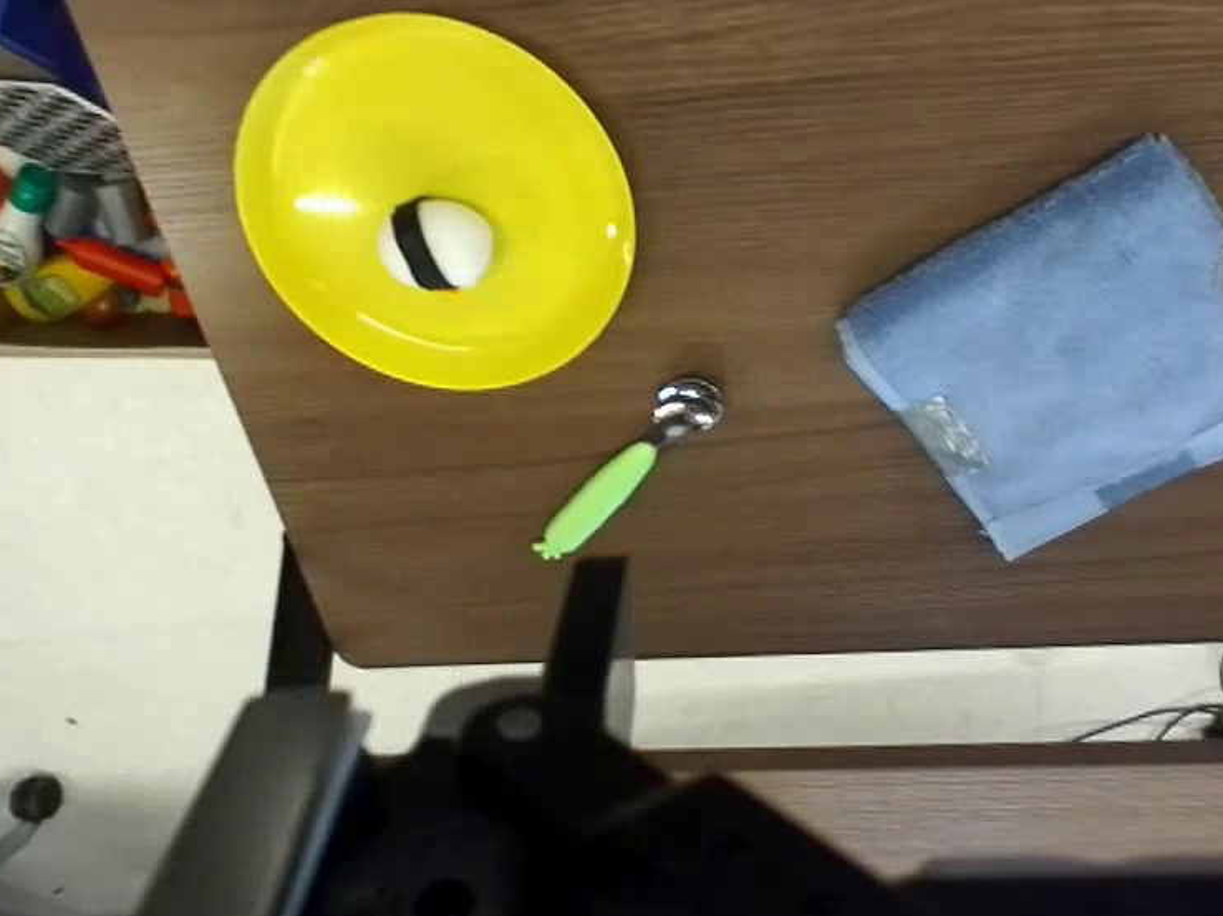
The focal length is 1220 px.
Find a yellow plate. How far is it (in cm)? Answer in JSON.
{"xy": [439, 333], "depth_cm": 62.7}
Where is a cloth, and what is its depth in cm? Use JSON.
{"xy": [1087, 333], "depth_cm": 57.2}
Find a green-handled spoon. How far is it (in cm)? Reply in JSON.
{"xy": [602, 499], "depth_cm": 67.6}
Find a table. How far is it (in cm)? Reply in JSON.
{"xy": [771, 4], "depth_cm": 52.2}
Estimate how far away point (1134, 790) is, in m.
0.770
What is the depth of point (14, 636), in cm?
193.8
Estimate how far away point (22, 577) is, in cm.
185.3
